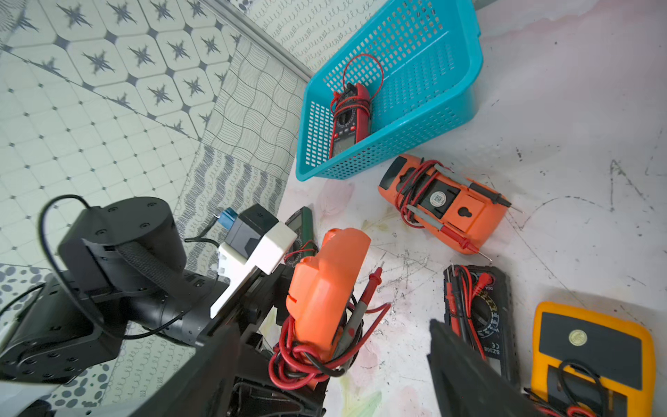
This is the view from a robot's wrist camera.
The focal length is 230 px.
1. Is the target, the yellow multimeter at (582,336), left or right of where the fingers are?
Relative to my fingers, the yellow multimeter at (582,336) is on my right.
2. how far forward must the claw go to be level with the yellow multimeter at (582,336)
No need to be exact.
In the pointing direction, the distance still to close between the jaws and the yellow multimeter at (582,336) is 7 centimetres.
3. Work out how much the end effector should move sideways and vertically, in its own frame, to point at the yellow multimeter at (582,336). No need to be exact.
To line the gripper up with the yellow multimeter at (582,336) in its own frame, it should move 21 centimetres right and 9 centimetres down.
